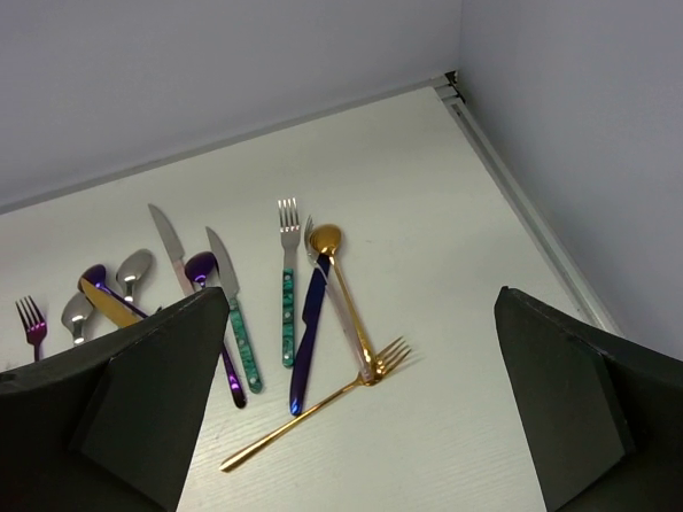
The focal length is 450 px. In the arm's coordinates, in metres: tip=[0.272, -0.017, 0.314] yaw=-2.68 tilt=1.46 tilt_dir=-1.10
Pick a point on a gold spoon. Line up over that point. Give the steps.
Gold spoon: pixel (327, 237)
Going straight down, the gripper lands at: (401, 454)
Gap right in the image ≈ -0.077 m
Gap up in the image ≈ 0.239 m
Image right, in the arm's axes = (cos(yaw), sin(yaw)) = (cos(-2.68), sin(-2.68)) = (-0.895, -0.445)
Image up, in the arm's axes = (-sin(yaw), cos(yaw)) = (0.445, -0.895)
Move = gap right · image right + gap up · image up = -0.077 · (-0.895, -0.445) + 0.239 · (0.445, -0.895) = (0.175, -0.180) m
New position = tip + move = (0.272, -0.017) + (0.175, -0.180) = (0.447, -0.197) m
Length of the move = √(0.175² + (-0.180)²) = 0.251 m
Lined up already (within 0.02 m)? 0.251 ≥ 0.02, so no
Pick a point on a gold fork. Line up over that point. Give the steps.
Gold fork: pixel (398, 350)
Going straight down, the gripper lands at: (401, 454)
Gap right in the image ≈ 0.002 m
Gap up in the image ≈ 0.097 m
Image right, in the arm's axes = (cos(yaw), sin(yaw)) = (cos(-2.68), sin(-2.68)) = (-0.895, -0.445)
Image up, in the arm's axes = (-sin(yaw), cos(yaw)) = (0.445, -0.895)
Move = gap right · image right + gap up · image up = 0.002 · (-0.895, -0.445) + 0.097 · (0.445, -0.895) = (0.041, -0.088) m
New position = tip + move = (0.272, -0.017) + (0.041, -0.088) = (0.313, -0.105) m
Length of the move = √(0.041² + (-0.088)²) = 0.097 m
Lined up already (within 0.02 m)? 0.097 ≥ 0.02, so no
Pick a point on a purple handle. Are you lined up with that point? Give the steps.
Purple handle: pixel (317, 288)
Going straight down, the gripper lands at: (401, 454)
Gap right in the image ≈ -0.086 m
Gap up in the image ≈ 0.172 m
Image right, in the arm's axes = (cos(yaw), sin(yaw)) = (cos(-2.68), sin(-2.68)) = (-0.895, -0.445)
Image up, in the arm's axes = (-sin(yaw), cos(yaw)) = (0.445, -0.895)
Move = gap right · image right + gap up · image up = -0.086 · (-0.895, -0.445) + 0.172 · (0.445, -0.895) = (0.154, -0.116) m
New position = tip + move = (0.272, -0.017) + (0.154, -0.116) = (0.426, -0.133) m
Length of the move = √(0.154² + (-0.116)²) = 0.193 m
Lined up (within 0.02 m)? 0.193 ≥ 0.02, so no
